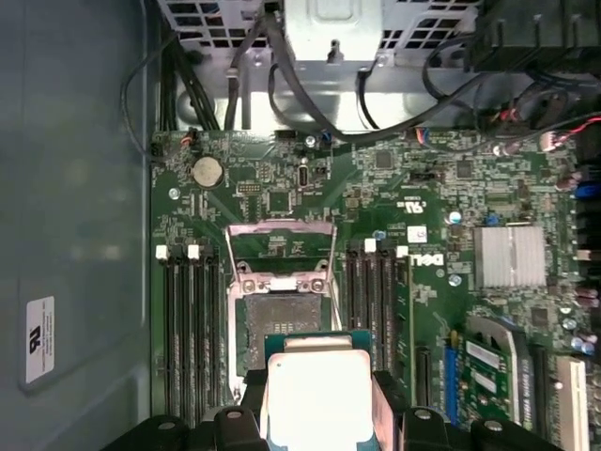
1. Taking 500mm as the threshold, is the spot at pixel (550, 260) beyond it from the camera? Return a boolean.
false
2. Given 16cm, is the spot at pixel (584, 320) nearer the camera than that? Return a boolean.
false
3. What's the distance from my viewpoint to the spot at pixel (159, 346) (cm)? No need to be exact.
The spot at pixel (159, 346) sits about 25cm away.
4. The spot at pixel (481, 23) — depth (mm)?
Looks like 208mm.
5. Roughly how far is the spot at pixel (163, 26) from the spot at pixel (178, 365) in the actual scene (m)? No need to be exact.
approx 0.23m
